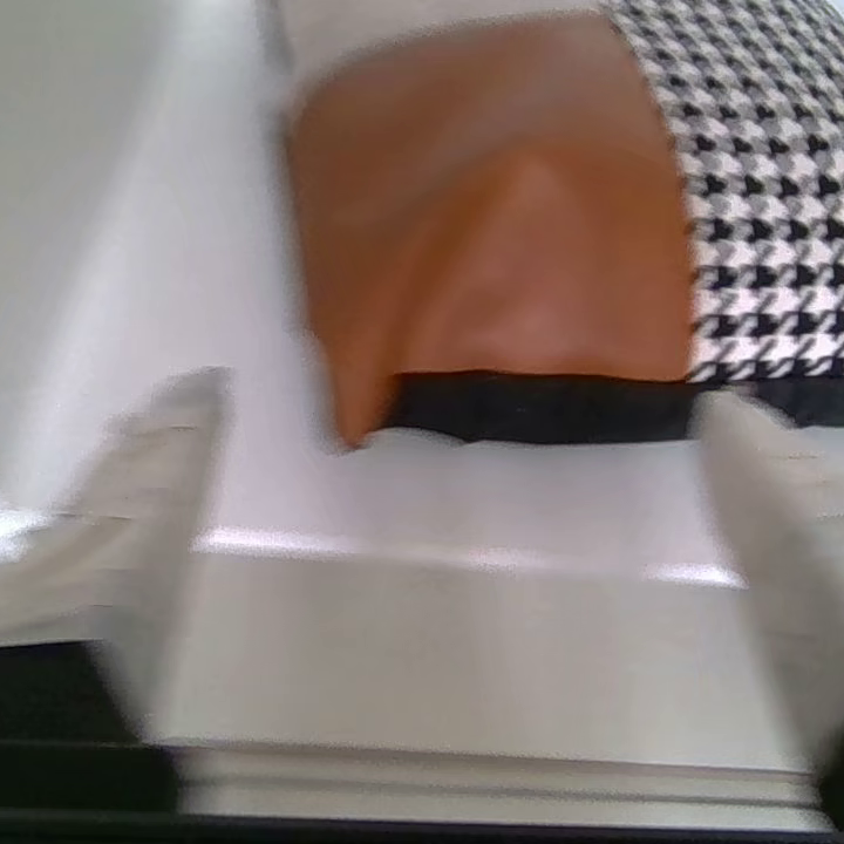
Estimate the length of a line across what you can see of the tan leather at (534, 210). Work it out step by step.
Actual size: about 17.1 cm
Edge pixels: (302, 257), (680, 182)
Apparent size = sqrt((680 - 302)^2 + (257 - 182)^2) = 385 px
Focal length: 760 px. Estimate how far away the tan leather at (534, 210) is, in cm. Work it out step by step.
Depth = focal length * actual size / apparent size = 760 * 17.1 / 385 = 33.8 cm
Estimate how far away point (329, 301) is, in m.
0.306
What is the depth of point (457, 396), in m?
0.341
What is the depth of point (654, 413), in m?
0.364
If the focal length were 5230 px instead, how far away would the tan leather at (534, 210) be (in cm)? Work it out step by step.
Depth = focal length * actual size / apparent size = 5230 * 17.1 / 385 = 232.3 cm
